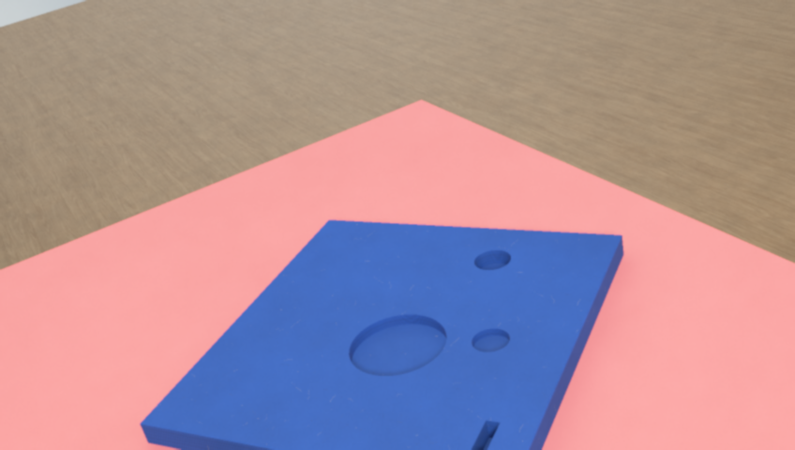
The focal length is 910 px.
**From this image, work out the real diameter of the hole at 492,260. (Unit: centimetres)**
around 1.7 centimeters

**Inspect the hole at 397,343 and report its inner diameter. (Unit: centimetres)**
around 4.1 centimeters

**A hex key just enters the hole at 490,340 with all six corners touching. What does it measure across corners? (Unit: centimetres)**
around 1.5 centimeters

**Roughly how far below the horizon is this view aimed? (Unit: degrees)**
around 28 deg

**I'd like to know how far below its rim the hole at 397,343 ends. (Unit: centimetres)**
around 0.5 centimeters

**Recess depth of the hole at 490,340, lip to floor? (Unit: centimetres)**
around 0.4 centimeters

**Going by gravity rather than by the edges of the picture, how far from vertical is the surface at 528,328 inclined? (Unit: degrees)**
around 90 deg

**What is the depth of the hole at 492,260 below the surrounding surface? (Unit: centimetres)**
around 0.7 centimeters

